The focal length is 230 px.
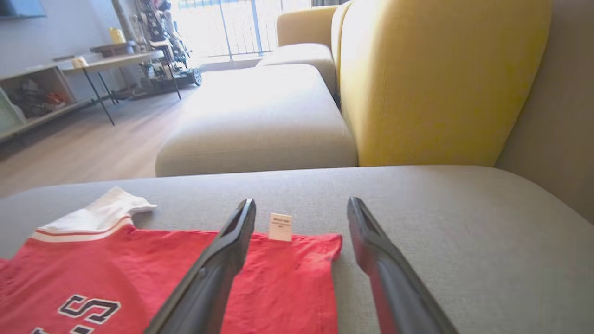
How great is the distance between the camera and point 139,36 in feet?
7.81

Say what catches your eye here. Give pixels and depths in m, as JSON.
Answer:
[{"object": "pale seat", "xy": [260, 121], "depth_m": 0.692}, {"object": "yellow backrest", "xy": [441, 79], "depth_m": 0.439}]

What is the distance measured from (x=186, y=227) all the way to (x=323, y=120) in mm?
505

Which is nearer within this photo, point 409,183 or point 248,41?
point 409,183

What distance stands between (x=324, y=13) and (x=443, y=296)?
2771 mm

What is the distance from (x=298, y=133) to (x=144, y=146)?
1327mm

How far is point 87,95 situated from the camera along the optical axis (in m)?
2.15

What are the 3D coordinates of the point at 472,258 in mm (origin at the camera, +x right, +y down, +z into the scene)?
(191, 79, 245)

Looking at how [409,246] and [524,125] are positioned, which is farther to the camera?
[524,125]

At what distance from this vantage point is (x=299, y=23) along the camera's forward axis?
239.0cm

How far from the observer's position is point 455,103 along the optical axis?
1.495ft

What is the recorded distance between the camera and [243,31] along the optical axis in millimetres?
3400

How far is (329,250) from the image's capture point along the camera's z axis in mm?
242

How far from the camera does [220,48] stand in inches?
139.37

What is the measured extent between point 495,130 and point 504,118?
1.05 inches

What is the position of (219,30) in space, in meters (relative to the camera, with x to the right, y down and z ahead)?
(-1.178, -2.354, 3.406)

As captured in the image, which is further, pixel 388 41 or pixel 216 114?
pixel 216 114

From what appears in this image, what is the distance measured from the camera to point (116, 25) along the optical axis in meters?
2.72
